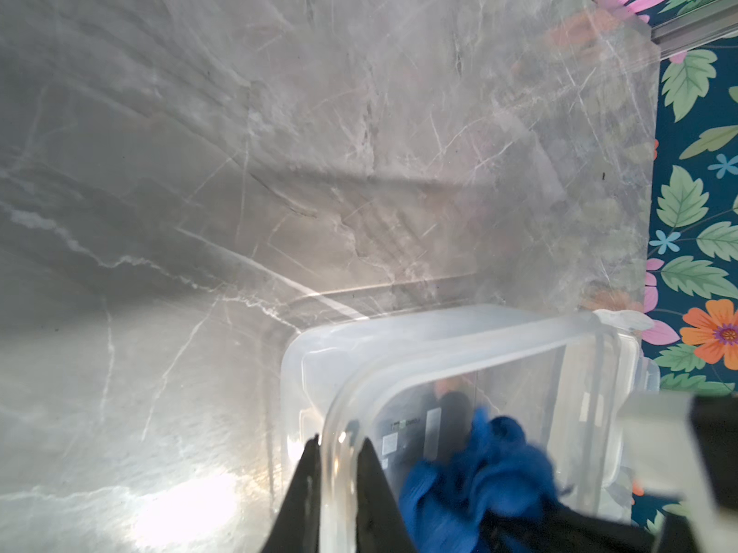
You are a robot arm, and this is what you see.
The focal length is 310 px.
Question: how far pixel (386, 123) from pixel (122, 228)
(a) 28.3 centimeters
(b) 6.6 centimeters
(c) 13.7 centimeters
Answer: (c) 13.7 centimeters

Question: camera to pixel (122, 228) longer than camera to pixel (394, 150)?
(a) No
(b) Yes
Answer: (a) No

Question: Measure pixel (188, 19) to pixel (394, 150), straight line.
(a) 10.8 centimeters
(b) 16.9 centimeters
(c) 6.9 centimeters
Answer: (a) 10.8 centimeters

